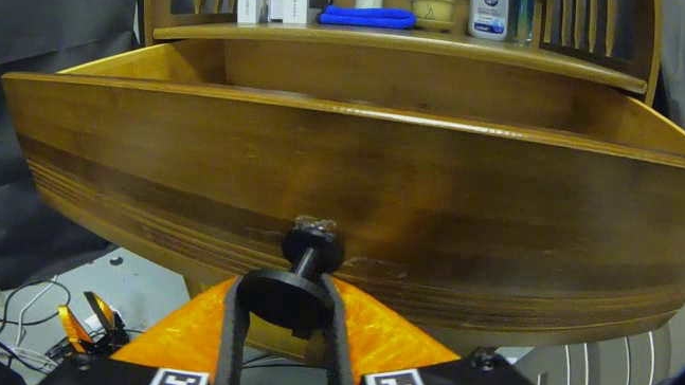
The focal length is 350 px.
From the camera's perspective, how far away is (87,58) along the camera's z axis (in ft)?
2.147

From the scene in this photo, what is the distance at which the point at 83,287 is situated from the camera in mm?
811

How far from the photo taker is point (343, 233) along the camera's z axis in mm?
144

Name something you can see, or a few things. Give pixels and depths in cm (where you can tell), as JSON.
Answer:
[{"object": "drawer", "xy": [389, 196], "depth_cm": 12.8}, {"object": "countertop", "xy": [558, 58]}, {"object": "flat folded blue cloth", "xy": [367, 17], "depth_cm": 41.5}, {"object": "white-and-blue pump bottle", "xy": [488, 6], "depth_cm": 42.3}, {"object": "small lidded ceramic pot", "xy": [432, 8], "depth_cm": 44.3}, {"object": "dark round knob", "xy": [313, 246], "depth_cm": 14.4}]

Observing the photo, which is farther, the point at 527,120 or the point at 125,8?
the point at 125,8

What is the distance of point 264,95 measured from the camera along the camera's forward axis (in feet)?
0.384

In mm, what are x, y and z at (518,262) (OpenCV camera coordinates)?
(75, 36, 132)

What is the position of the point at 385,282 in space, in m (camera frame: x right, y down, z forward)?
(0.021, 0.048, 0.155)

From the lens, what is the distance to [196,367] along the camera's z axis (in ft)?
0.257

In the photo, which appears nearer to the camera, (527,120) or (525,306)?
(525,306)

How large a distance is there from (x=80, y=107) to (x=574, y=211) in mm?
243

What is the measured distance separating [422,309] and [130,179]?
0.172 metres

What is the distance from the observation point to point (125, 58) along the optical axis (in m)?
0.259

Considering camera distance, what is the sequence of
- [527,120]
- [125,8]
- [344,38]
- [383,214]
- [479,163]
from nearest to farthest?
[479,163]
[383,214]
[344,38]
[527,120]
[125,8]

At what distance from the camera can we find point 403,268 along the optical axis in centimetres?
14.7

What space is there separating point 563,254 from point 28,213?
1.151 meters

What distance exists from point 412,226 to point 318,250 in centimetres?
4.0

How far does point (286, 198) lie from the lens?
0.462ft
